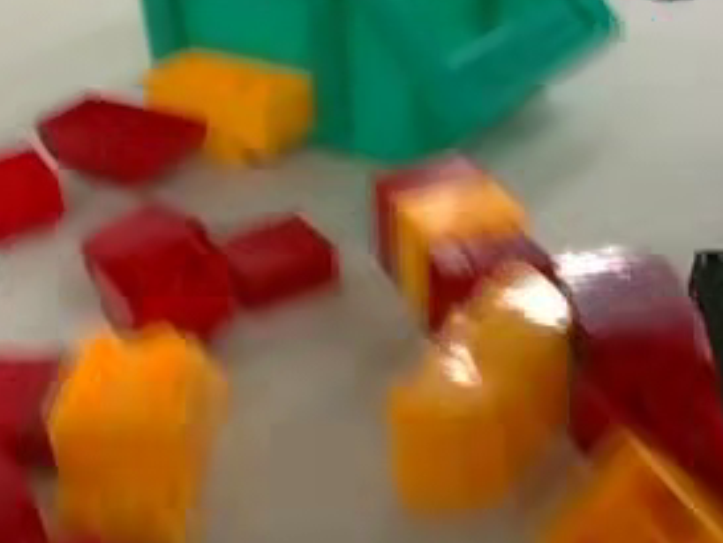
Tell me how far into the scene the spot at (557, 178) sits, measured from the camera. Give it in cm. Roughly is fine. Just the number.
40
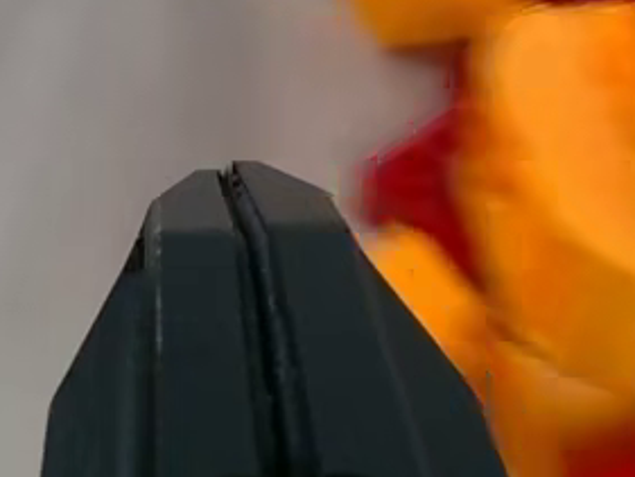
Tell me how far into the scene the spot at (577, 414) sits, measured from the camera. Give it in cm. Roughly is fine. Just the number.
13
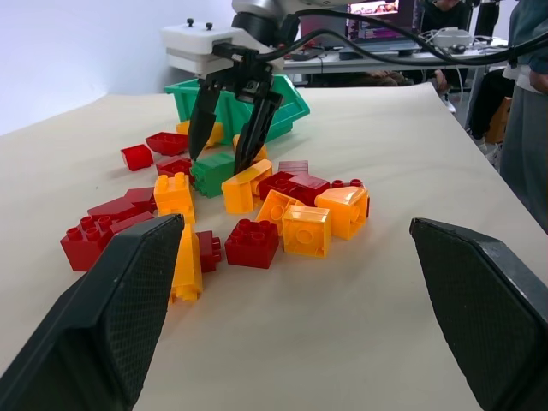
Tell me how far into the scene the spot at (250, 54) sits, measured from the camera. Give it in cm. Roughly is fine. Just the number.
29
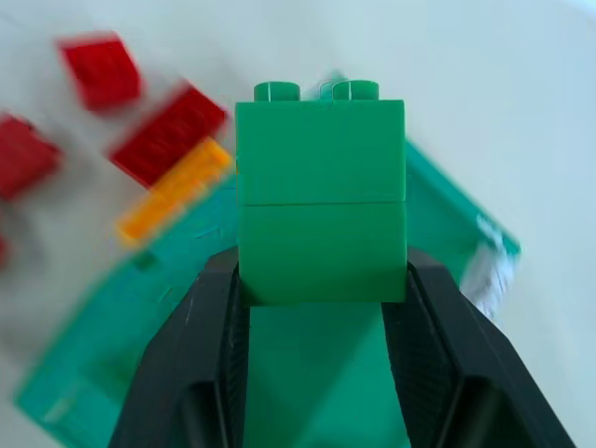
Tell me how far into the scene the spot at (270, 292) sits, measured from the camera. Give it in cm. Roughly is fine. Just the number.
8
